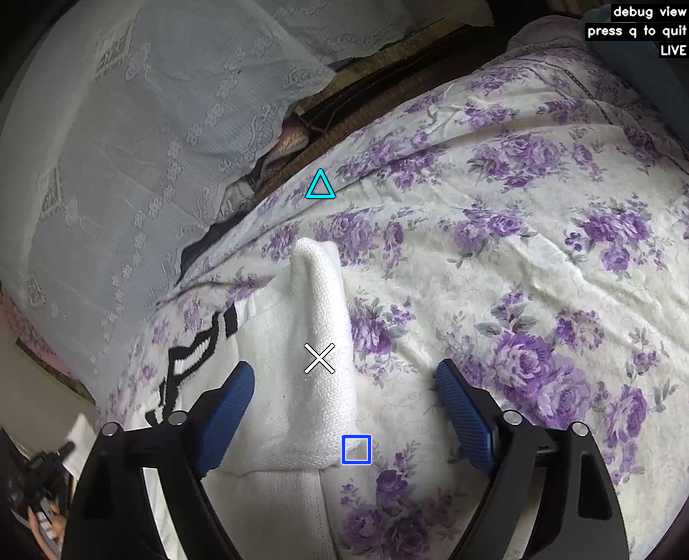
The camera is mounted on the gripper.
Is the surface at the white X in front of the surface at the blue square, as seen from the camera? No.
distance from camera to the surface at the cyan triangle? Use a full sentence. The picture puts the surface at the cyan triangle at a depth of 258 millimeters.
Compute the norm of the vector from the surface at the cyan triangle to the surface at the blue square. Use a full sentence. The Euclidean distance from the surface at the cyan triangle to the surface at the blue square measures 243 millimeters.
